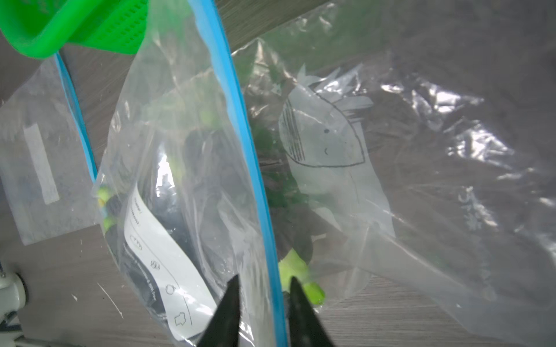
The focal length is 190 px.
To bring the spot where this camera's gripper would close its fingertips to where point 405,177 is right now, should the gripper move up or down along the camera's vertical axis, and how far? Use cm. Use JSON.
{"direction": "up", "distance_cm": 4.8}

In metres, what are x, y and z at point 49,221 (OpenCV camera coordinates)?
(-0.443, 0.088, 0.395)

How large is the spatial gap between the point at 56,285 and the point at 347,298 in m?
0.589

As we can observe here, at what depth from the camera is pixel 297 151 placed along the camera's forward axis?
7.37 inches

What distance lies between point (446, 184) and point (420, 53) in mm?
92

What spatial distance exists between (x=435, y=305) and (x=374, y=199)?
0.094 metres

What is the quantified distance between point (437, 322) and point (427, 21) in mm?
217

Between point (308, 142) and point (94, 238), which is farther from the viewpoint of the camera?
point (94, 238)

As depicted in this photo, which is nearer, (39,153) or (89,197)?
(89,197)

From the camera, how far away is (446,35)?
131 mm

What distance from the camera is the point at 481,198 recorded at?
0.140 meters

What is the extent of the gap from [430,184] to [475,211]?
33 millimetres

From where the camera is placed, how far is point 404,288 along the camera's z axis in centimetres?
16.9

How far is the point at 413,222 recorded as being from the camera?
160 mm

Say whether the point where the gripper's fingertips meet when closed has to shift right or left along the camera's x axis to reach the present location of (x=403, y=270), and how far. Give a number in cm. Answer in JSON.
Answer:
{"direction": "right", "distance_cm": 11.7}

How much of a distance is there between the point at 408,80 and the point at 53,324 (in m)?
0.780

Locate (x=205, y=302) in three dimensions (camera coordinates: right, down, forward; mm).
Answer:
(-49, 95, 155)

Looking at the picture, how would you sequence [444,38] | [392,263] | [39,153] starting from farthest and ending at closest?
[39,153] > [392,263] > [444,38]

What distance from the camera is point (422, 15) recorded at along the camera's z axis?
135 mm

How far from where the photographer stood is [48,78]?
0.336 meters

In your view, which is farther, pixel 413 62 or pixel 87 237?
pixel 87 237

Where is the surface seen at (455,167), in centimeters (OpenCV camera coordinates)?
(13.8, -0.5, 14.2)

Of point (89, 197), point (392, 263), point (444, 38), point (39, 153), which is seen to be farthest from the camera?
point (39, 153)

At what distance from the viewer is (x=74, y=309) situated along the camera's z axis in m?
0.403

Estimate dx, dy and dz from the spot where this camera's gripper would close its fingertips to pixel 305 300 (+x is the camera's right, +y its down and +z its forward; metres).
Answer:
(0.014, -0.006, -0.021)

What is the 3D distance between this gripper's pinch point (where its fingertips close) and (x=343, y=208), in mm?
111

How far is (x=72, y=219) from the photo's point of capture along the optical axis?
0.362 meters
